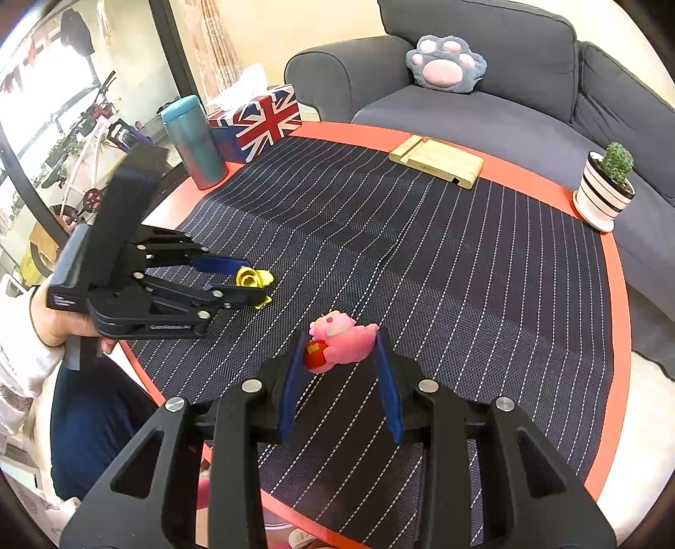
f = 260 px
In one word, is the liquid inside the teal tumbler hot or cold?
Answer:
Indeterminable
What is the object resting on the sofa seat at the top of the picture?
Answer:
It is a grey cushion shaped like an animal's paw, with pink pads.
What's the camera depth reading for the point at (405, 492) (m)? Roughly is fine. Just the number.
Answer:
0.13
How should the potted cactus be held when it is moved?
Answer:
By the pot, avoiding the spines.
need distance the pink rubber pig keychain @ (340, 341) to the point at (512, 113)
In m, please. Roughly is fine. Just the number.
Answer:
0.87
